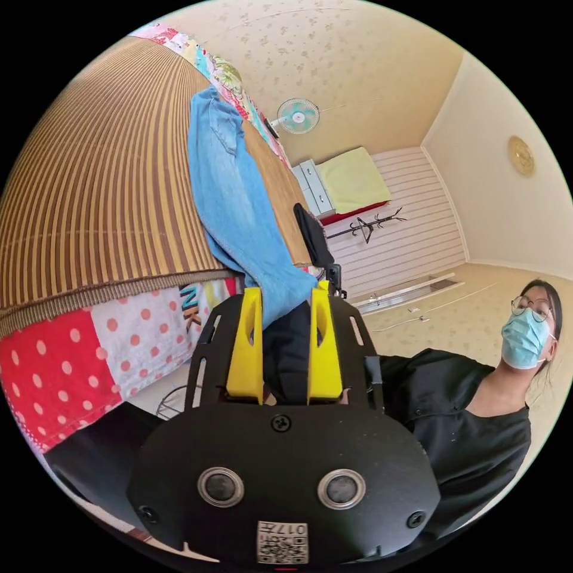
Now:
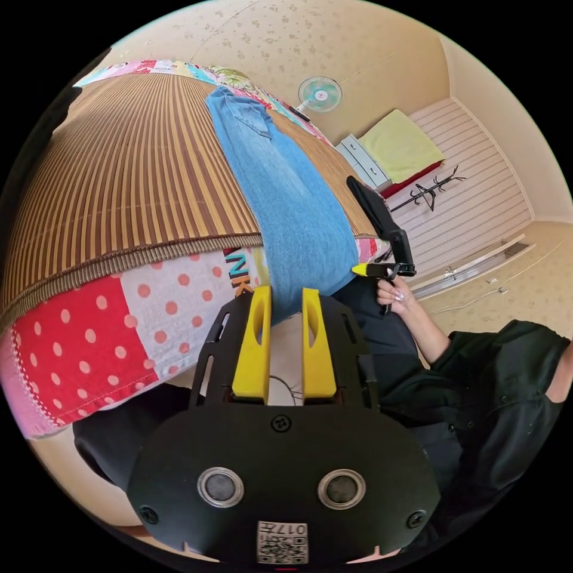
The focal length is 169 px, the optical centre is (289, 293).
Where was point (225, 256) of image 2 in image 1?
[180, 290]
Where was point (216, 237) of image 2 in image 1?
[174, 275]
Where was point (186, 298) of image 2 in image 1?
[147, 331]
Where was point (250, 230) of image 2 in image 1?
[203, 267]
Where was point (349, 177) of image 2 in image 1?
[296, 204]
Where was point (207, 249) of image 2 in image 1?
[166, 286]
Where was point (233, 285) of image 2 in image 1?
[184, 316]
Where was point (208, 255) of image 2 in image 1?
[166, 291]
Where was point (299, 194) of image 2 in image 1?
[248, 226]
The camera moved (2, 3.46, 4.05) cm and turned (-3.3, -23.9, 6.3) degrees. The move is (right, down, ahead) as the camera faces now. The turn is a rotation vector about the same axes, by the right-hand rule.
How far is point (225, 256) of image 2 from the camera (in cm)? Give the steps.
Same point in image 1: (180, 290)
Lens distortion: too large to triangulate
Depth ≈ 16.4 cm
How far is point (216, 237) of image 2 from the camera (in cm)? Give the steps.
Same point in image 1: (174, 275)
Lens distortion: too large to triangulate
Depth ≈ 15.3 cm
